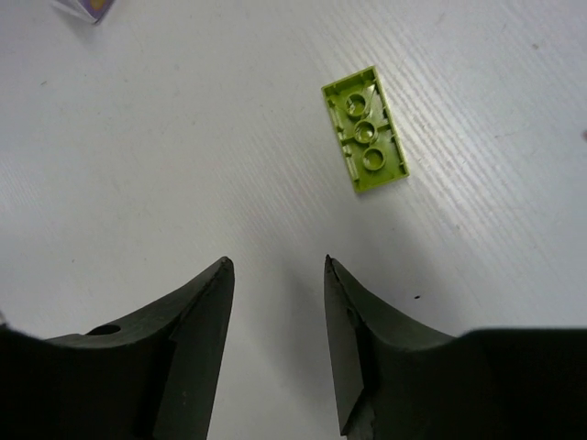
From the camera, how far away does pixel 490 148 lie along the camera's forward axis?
0.671 ft

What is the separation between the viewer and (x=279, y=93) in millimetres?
234

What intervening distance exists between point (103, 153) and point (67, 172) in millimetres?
40

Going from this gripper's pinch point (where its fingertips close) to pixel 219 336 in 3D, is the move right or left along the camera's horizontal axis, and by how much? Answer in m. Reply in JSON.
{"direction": "left", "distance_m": 0.018}

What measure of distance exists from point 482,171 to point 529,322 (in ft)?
0.306

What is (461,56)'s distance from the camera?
202 mm

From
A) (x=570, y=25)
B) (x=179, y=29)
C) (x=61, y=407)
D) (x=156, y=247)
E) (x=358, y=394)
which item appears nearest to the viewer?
(x=61, y=407)

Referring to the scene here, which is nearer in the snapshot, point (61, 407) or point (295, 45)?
point (61, 407)

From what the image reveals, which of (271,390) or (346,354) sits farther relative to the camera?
(271,390)

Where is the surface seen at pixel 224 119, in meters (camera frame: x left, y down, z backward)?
(0.048, -0.073, -0.246)

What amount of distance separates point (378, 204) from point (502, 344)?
197 mm

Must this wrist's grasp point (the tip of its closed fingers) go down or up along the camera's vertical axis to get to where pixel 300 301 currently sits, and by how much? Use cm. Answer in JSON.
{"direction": "down", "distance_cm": 3.5}

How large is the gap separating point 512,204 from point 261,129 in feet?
0.525

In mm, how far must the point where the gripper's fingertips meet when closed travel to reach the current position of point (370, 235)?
97

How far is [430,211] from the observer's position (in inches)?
8.56

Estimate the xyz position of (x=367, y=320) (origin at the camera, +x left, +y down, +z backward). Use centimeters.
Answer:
(-1.7, 2.2, -8.3)

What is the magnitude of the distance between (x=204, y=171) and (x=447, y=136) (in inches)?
6.31

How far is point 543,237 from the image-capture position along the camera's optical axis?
0.203 meters

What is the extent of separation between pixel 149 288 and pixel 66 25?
212mm

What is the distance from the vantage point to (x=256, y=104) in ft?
0.785

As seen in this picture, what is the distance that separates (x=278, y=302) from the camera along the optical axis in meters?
0.252

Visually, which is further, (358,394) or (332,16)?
(332,16)

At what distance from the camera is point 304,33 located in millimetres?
225

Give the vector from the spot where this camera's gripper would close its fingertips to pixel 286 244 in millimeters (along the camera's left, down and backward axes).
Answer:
(-1, -4, -96)

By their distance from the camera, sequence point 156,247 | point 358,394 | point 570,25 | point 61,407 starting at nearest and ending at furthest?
1. point 61,407
2. point 358,394
3. point 570,25
4. point 156,247

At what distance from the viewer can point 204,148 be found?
253mm

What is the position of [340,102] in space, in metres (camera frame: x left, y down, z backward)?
(-0.028, -0.073, -0.213)
